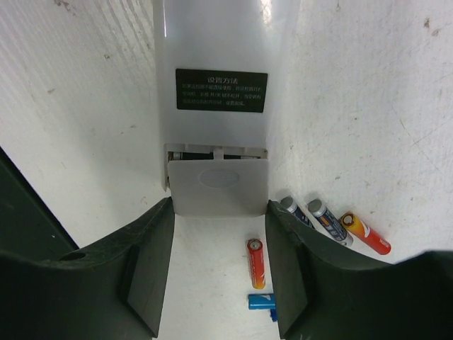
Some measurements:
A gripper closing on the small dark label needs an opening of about 1.6 centimeters.
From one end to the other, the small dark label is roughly 3.6 centimeters.
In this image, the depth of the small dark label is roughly 11.3 centimeters.
